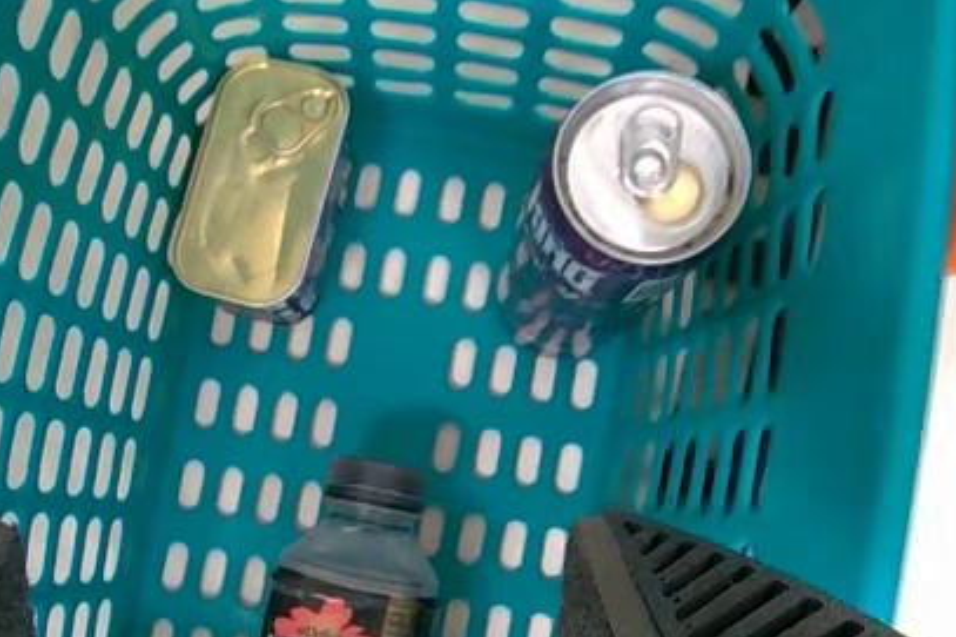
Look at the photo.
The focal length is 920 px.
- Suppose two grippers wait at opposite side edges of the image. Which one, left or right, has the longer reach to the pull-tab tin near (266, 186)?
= right
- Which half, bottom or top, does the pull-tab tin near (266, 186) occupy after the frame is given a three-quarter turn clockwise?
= bottom
